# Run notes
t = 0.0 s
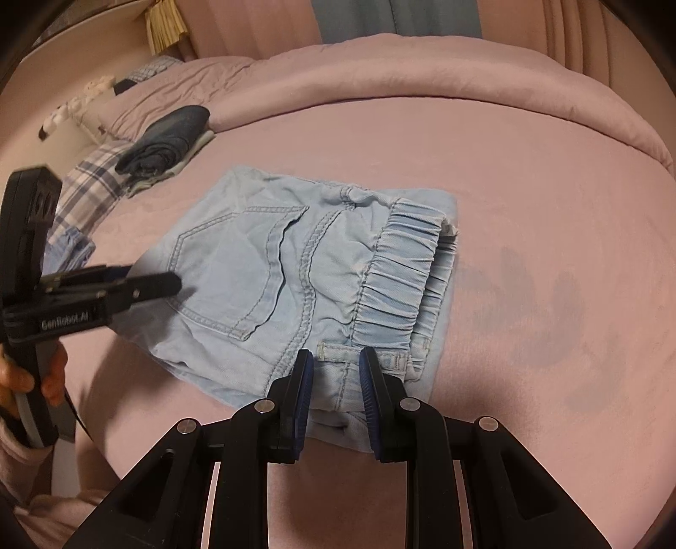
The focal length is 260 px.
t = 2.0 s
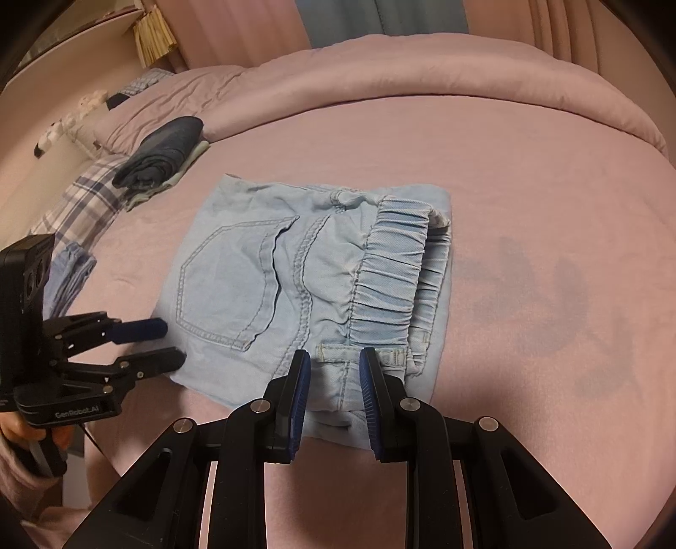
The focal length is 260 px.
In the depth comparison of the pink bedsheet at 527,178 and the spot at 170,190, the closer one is the pink bedsheet at 527,178.
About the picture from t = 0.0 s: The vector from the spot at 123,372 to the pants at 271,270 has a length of eighteen centimetres.
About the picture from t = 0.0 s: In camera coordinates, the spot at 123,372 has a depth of seventeen centimetres.
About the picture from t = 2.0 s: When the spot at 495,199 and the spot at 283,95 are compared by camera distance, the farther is the spot at 283,95.
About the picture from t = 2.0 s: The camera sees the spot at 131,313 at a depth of twenty-two centimetres.
